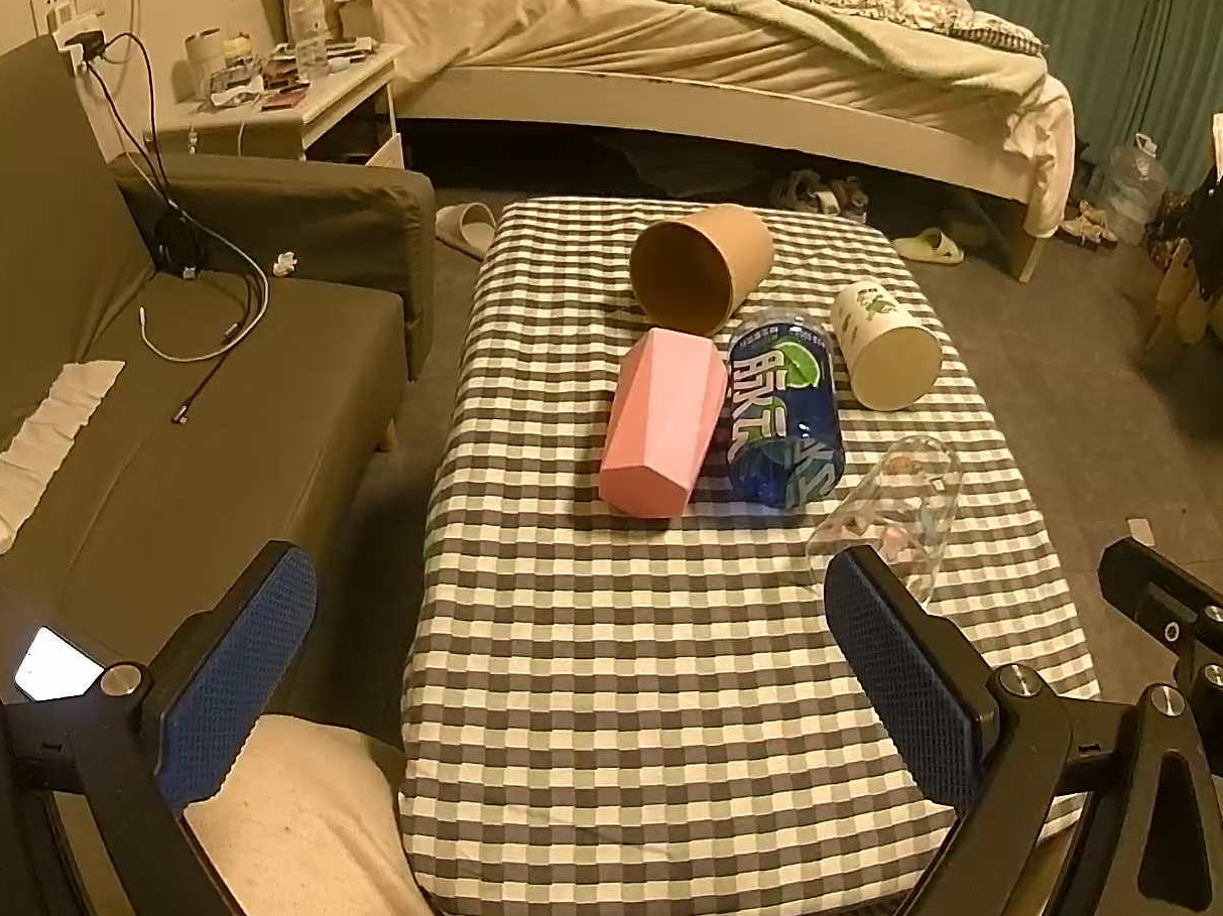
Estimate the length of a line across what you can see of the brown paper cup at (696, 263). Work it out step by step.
True size ≈ 11.2 cm
Edges: (648, 318), (745, 208)
Size in the image = √((745 - 648)² + (318 - 208)²) = 147 px
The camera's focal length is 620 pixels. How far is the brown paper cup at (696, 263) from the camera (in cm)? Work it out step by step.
Depth = focal length × true size / size in the image = 620 × 11.2 / 147 = 47.2 cm
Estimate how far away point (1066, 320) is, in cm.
137.2
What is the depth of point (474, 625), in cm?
29.1
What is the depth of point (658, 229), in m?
0.433
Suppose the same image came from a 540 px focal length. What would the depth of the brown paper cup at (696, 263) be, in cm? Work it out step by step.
Depth = focal length × true size / size in the image = 540 × 11.2 / 147 = 41.1 cm
